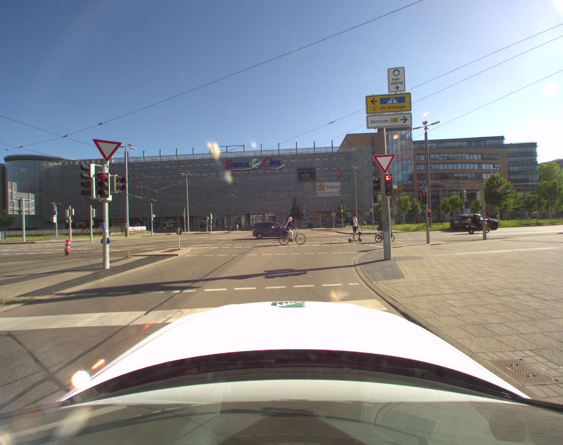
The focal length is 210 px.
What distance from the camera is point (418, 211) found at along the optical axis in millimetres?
54748

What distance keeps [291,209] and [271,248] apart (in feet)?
139

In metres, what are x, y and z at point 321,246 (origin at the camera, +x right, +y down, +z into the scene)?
(2.11, 1.49, 12.49)

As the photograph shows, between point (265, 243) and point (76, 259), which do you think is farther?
point (265, 243)

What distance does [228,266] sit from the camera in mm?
7363

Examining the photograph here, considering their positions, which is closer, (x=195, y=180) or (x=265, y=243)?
(x=265, y=243)

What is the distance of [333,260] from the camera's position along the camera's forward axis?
822 cm

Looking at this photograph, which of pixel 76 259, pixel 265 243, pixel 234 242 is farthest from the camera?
pixel 234 242

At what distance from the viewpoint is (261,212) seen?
63157 mm

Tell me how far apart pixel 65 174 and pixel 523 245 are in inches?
3917

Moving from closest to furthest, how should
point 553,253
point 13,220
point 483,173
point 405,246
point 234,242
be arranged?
point 553,253 → point 405,246 → point 234,242 → point 13,220 → point 483,173

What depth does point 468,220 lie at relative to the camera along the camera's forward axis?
18.9 meters

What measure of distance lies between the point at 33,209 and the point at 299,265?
31698 millimetres

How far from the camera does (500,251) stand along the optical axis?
825 centimetres

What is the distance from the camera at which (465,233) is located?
1833 cm

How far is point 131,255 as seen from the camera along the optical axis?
9.57 metres

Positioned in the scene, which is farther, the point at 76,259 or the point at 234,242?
the point at 234,242

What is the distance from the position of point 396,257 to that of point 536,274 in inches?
143

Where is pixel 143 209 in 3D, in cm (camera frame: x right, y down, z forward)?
(-4427, -370, 6551)

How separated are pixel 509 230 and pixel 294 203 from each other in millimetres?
39716

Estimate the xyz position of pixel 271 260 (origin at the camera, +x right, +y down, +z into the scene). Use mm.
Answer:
(-566, 1562, 8448)

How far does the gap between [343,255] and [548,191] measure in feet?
131

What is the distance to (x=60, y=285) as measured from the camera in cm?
522
